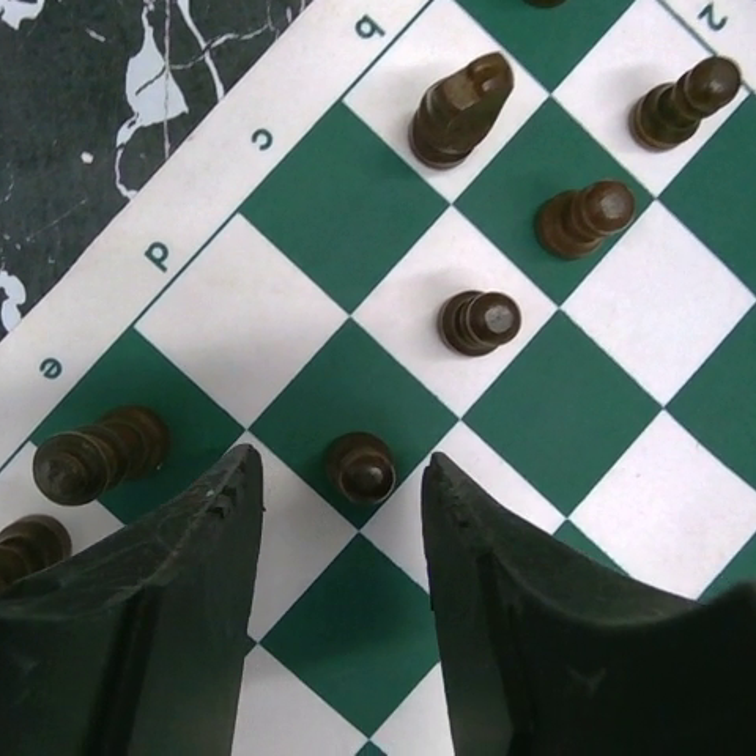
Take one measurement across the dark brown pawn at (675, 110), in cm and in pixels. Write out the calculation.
Physical size ~ 2.7 cm
Edges: (635, 138), (737, 69)
Apparent size = sqrt((737 - 635)**2 + (138 - 69)**2) = 123 px
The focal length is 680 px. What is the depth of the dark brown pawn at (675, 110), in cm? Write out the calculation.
Depth = focal length * physical size / apparent size = 680 * 2.7 / 123 = 14.9 cm
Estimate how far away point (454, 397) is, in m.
0.167
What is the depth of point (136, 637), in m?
0.063
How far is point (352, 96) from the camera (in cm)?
16.4
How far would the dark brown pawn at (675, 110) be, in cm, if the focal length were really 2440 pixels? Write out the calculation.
Depth = focal length * physical size / apparent size = 2440 * 2.7 / 123 = 53.6 cm
